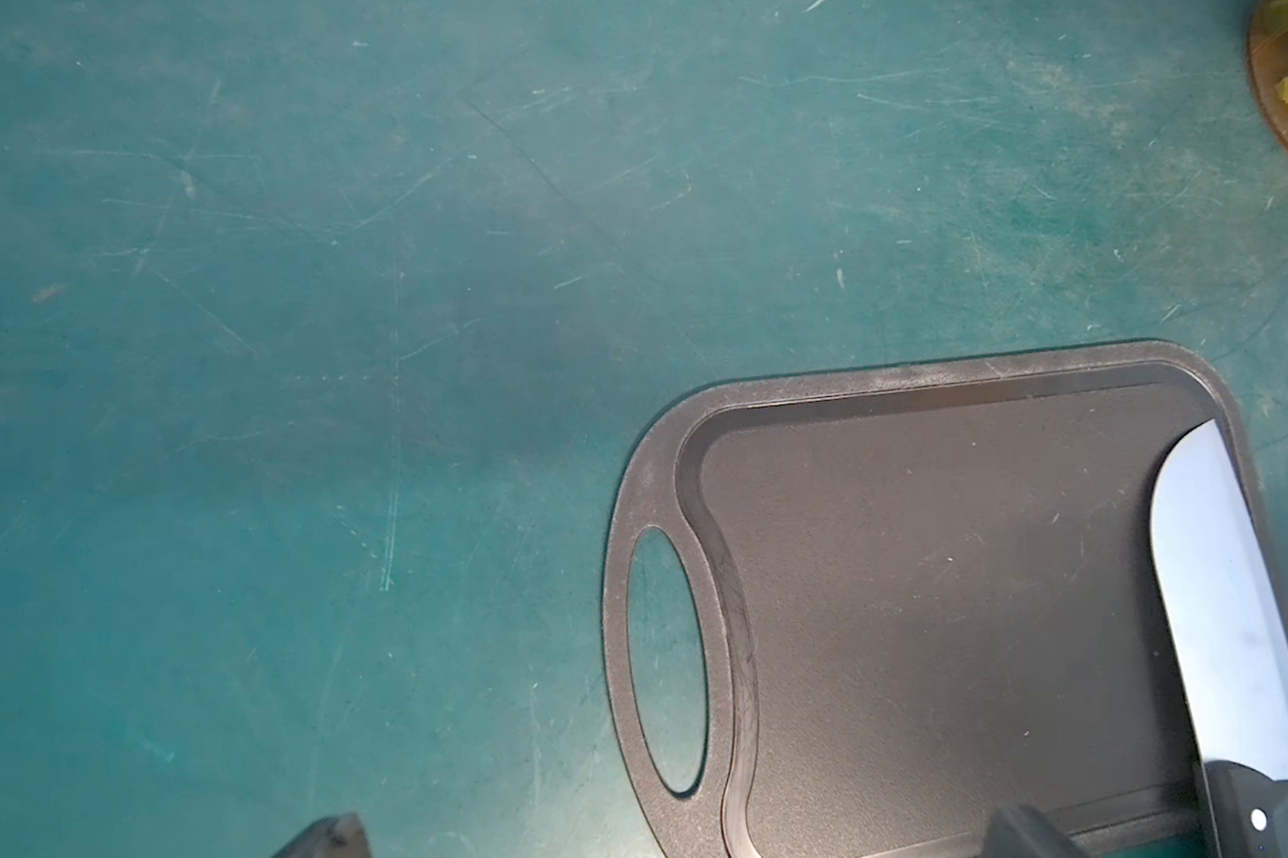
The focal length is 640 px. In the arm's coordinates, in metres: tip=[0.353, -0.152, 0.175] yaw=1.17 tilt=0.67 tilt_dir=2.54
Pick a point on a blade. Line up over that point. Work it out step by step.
Blade: at (1239, 682)
Where the gripper would land: (617, 661)
Error right in the picture ≈ 0.279 m
Error up in the picture ≈ -0.013 m
Picture right, in the arm's axes = (cos(yaw), sin(yaw)) = (cos(1.17), sin(1.17)) = (0.390, 0.921)
Picture up, in the arm's axes = (-sin(yaw), cos(yaw)) = (-0.921, 0.390)
Move = error right × picture right + error up × picture up = 0.279 × (0.390, 0.921) + (-0.013) × (-0.921, 0.390) = (0.121, 0.252) m
Target = tip + move = (0.353, -0.152) + (0.121, 0.252) = (0.474, 0.100) m
Length of the move = √(0.121² + 0.252²) = 0.280 m
Lined up to begin with (within 0.02 m)? 0.280 ≥ 0.02, so no
